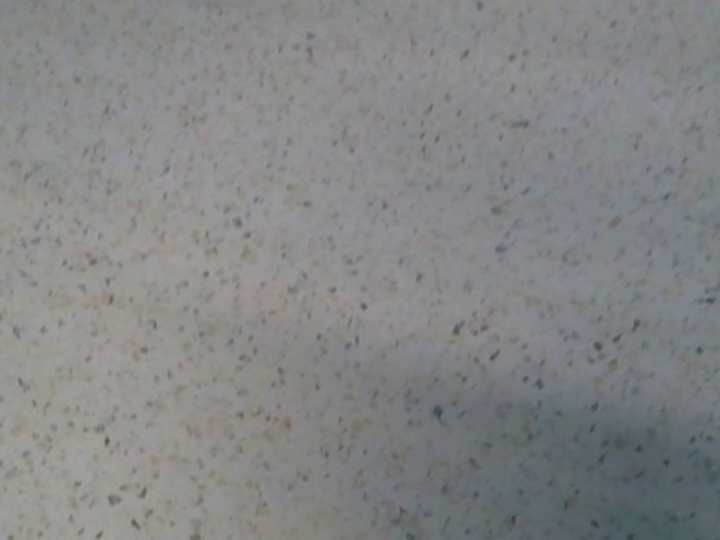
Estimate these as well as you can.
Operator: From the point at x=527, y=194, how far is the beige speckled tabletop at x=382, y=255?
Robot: 0.061 m.
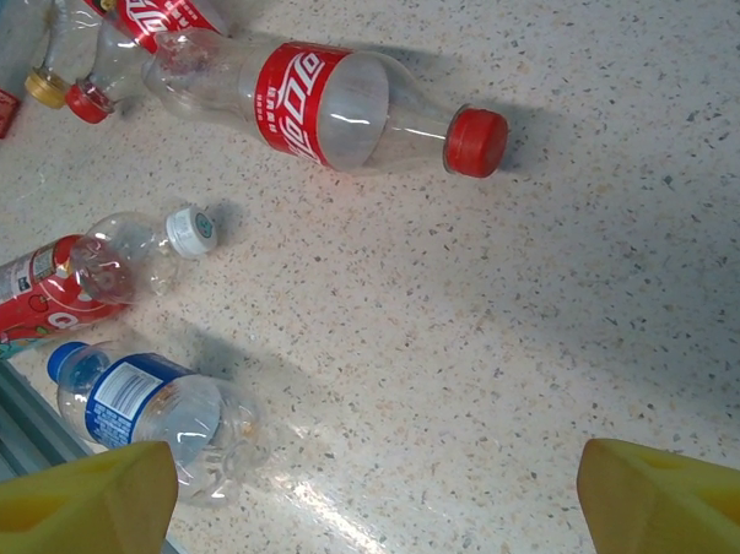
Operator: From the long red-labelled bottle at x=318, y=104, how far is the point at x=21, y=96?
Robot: 0.426 m.
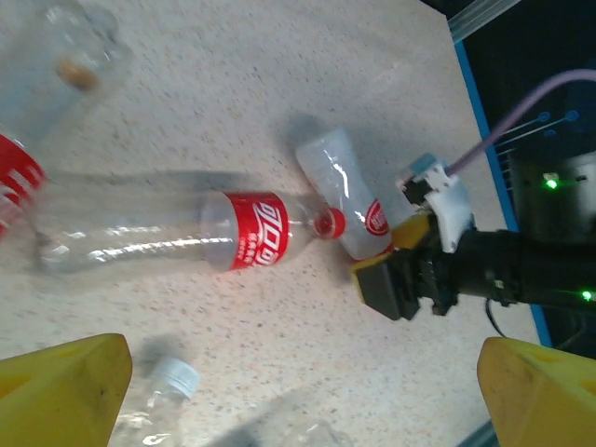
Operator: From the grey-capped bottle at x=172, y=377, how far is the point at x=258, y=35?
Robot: 0.352 m.
